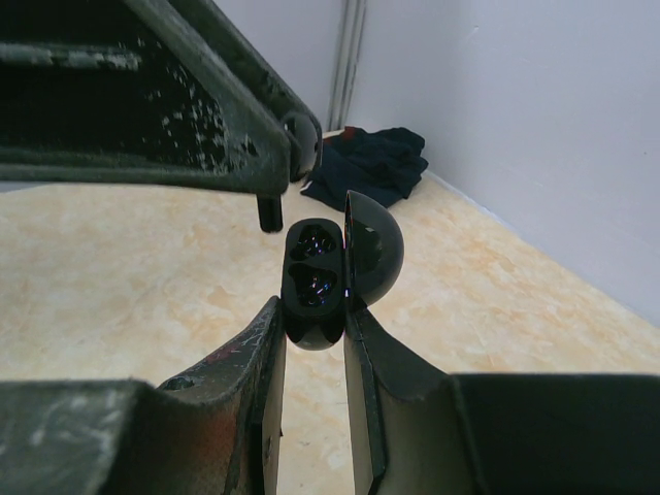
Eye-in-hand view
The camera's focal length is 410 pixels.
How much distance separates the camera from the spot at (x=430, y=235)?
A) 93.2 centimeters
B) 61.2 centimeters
B
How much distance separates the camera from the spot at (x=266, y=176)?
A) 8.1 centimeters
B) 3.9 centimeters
A
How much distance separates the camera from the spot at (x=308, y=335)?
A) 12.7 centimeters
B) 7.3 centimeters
A
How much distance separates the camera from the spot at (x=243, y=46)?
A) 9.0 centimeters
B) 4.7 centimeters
A
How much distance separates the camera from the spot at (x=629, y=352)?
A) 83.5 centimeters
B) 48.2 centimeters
B
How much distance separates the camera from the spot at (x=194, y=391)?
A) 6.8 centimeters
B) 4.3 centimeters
A
